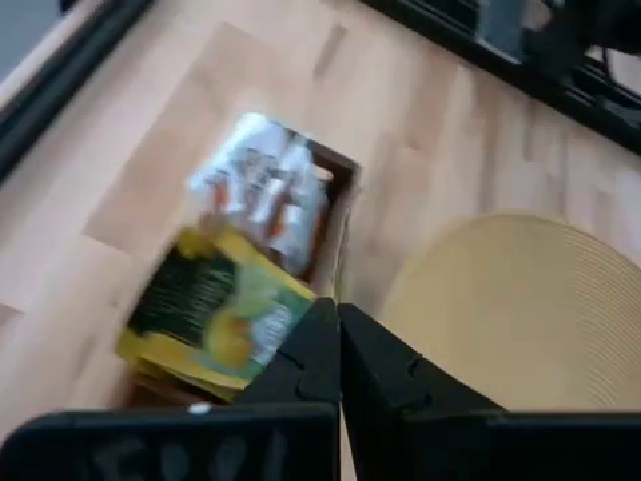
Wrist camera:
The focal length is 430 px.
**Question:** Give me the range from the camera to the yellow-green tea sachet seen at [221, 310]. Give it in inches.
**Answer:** Around 7.9 in.

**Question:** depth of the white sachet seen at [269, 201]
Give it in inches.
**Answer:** Around 8.9 in.

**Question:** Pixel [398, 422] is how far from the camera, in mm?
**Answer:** Around 61 mm.

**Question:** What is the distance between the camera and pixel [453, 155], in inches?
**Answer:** Around 15.6 in.

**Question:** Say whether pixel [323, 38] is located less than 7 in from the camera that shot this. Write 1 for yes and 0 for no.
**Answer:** 0

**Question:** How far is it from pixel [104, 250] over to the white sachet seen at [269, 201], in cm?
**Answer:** Around 11.1 cm.

